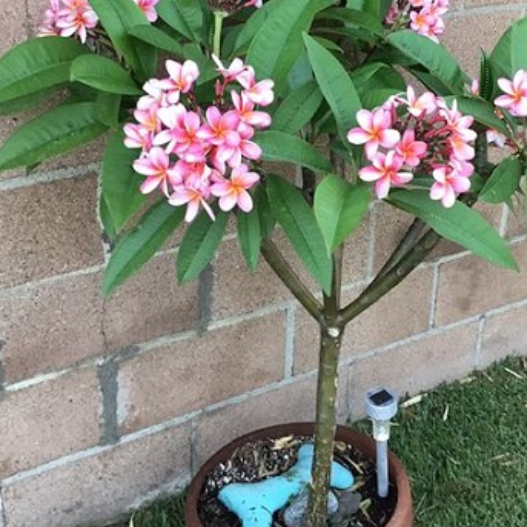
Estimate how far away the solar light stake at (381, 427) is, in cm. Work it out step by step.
Edges: (381, 388), (381, 499)
True size: about 18.2 cm
Apparent size = 499 - 388 = 111 px
Focal length: about 970 px
Depth = focal length * true size / apparent size = 970 * 18.2 / 111 = 159.0 cm
